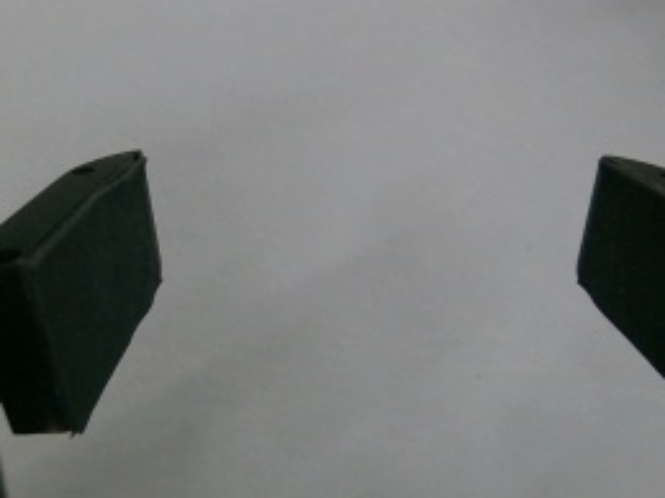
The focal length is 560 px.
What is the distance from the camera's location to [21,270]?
6.7 centimetres

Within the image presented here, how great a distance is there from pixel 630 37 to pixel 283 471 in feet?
0.745

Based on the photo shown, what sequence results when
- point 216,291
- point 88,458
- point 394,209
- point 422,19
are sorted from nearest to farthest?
point 88,458, point 216,291, point 394,209, point 422,19

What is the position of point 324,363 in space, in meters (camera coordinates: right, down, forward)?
(-0.002, 0.031, 0.150)

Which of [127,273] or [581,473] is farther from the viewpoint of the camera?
[581,473]

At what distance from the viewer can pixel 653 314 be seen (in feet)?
0.281

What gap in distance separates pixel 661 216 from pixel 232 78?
0.148 metres

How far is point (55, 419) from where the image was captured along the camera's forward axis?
3.01 inches

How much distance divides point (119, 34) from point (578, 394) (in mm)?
188

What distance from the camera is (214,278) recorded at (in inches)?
6.17

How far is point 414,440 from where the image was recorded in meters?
0.144

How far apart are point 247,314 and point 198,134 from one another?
63 millimetres

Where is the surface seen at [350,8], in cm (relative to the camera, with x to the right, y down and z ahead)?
(0.7, -9.5, 21.8)

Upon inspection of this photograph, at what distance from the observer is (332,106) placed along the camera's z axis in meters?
0.193

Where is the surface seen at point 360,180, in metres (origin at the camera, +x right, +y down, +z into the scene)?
(0.009, -0.022, 0.180)

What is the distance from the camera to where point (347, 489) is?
0.136 metres

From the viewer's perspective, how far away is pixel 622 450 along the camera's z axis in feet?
0.498

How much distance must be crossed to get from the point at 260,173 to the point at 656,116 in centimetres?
15.9

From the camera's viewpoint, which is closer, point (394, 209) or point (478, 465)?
point (478, 465)

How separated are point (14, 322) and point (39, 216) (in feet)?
0.050

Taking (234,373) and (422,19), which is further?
(422,19)

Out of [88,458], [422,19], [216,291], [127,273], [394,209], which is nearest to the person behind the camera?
[127,273]

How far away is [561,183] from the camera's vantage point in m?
0.193
